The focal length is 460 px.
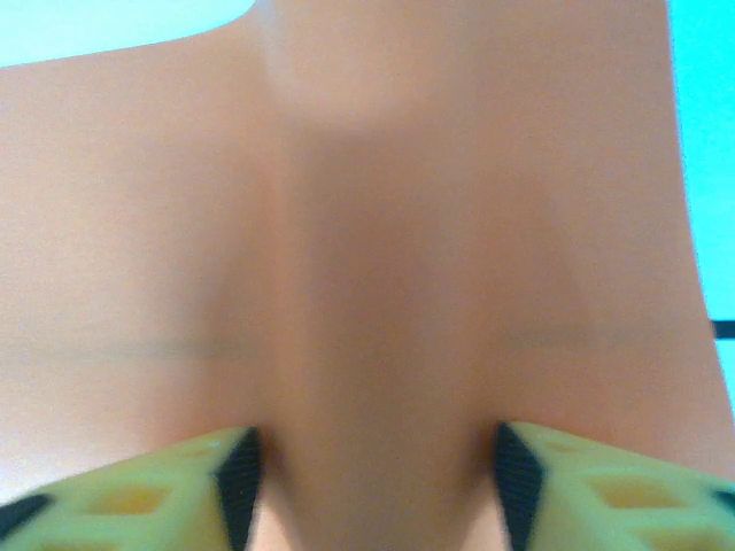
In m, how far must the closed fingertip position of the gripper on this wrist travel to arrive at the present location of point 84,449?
0.064

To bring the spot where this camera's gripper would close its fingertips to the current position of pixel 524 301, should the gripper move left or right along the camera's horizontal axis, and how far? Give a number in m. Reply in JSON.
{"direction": "right", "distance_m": 0.028}

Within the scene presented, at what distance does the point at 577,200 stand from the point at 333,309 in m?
0.050

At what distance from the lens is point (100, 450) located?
98 millimetres

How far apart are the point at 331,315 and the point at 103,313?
48mm

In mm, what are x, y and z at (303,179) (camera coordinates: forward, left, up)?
(86, 12, 19)

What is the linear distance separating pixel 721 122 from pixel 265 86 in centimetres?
8.4

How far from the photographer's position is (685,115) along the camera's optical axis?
8.2cm

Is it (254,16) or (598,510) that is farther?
(254,16)

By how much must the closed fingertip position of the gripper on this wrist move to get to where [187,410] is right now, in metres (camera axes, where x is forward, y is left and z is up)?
(0.002, 0.040, 0.007)

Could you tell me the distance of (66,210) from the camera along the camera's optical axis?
3.49 inches

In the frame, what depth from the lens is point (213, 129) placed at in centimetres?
8.5

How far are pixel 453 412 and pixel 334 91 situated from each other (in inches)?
2.56

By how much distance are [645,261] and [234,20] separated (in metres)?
0.089

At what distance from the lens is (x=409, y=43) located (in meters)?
0.081

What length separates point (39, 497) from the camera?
0.213ft

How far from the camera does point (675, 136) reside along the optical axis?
82 millimetres

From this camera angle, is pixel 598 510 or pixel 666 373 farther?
pixel 666 373

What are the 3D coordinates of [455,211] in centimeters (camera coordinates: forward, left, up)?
(8.5, -1.7, 1.3)

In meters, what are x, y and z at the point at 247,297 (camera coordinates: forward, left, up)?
(0.089, 0.023, -0.003)

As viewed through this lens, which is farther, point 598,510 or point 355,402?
point 355,402

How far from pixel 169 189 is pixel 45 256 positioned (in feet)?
0.098

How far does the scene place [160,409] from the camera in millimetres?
95

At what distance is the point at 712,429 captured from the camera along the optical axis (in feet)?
0.302
